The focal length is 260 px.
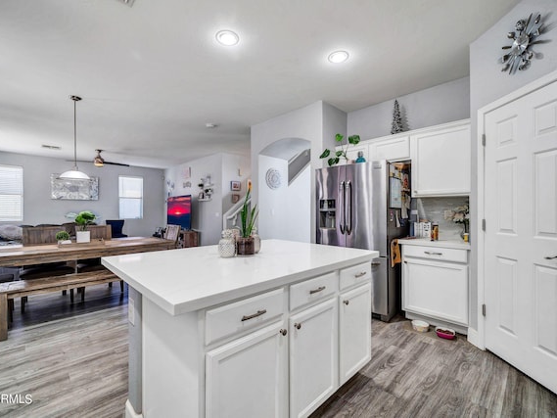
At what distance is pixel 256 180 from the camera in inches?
183

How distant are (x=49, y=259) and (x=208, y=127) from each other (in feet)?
10.0

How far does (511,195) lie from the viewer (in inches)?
79.3

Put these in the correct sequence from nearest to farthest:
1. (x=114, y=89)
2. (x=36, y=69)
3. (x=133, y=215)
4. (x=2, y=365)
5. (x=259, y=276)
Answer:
1. (x=259, y=276)
2. (x=2, y=365)
3. (x=36, y=69)
4. (x=114, y=89)
5. (x=133, y=215)

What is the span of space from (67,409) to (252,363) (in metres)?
1.37

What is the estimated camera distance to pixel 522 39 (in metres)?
1.93

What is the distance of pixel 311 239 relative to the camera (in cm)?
369

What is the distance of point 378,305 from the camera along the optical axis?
2894mm

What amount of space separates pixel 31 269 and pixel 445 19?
5.00 metres

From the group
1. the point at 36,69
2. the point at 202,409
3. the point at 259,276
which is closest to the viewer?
the point at 202,409

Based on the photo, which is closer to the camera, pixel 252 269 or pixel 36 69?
pixel 252 269

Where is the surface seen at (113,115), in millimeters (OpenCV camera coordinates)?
(-2557, -1450, 4031)

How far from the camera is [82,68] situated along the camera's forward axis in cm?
267

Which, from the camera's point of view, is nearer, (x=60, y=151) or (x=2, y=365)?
(x=2, y=365)

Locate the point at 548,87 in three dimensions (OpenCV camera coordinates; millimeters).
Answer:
(1751, -787, 1735)

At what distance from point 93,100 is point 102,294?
2.72m

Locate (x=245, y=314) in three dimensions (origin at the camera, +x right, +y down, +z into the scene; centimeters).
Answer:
(-13, 42, 105)

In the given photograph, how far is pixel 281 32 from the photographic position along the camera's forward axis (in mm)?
2188

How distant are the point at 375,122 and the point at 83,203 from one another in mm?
8276

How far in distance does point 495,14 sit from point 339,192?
195 centimetres

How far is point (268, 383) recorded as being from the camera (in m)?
1.14

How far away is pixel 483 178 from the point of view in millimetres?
2261

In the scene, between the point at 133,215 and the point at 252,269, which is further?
the point at 133,215
